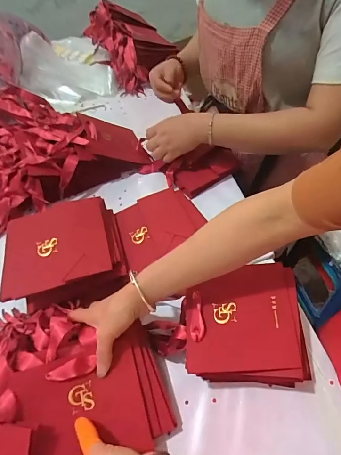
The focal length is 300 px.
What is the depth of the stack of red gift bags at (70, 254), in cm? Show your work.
Endpoints: (2, 269), (126, 269)
Physical span ≈ 19.2 cm
Span in the image = 126 - 2 = 124 px
Distance from the camera = focal length × physical span / span in the image = 300 × 19.2 / 124 = 46.5 cm
